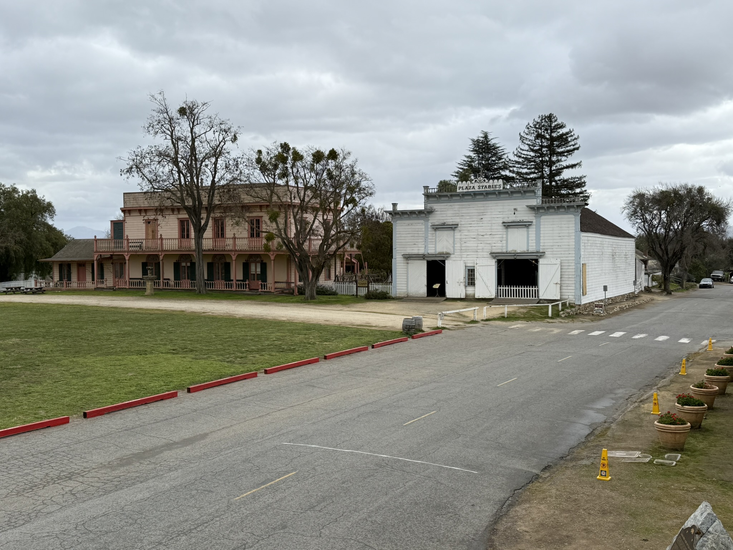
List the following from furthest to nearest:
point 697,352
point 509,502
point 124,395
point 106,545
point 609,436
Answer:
point 697,352
point 124,395
point 609,436
point 509,502
point 106,545

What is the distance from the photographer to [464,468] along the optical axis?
30.9 feet

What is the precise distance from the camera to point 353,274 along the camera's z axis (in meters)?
51.8

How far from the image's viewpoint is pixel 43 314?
31016mm

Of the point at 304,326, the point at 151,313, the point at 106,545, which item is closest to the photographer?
the point at 106,545

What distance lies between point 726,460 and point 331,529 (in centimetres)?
664

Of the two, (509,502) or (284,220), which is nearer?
(509,502)

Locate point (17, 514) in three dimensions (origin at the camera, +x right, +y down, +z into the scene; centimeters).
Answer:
(-435, 298, 769)

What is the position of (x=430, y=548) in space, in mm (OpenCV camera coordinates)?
(705, 3020, 6812)

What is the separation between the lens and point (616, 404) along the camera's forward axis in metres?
14.2

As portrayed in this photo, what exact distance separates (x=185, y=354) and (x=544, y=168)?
64.7 meters

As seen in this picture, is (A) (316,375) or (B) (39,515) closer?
(B) (39,515)

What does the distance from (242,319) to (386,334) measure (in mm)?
8255

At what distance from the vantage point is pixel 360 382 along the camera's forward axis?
15992 millimetres

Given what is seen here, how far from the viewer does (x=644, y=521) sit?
7406 mm

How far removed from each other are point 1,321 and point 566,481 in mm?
26275

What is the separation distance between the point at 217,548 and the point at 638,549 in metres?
4.56

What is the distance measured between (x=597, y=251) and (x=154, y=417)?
35368 mm

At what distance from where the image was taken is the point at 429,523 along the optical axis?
743 cm

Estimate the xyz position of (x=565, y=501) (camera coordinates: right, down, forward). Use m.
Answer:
(2.63, 3.00, 8.18)

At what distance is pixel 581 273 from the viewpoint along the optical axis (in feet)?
124

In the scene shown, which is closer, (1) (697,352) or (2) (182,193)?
(1) (697,352)

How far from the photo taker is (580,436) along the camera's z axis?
11555mm
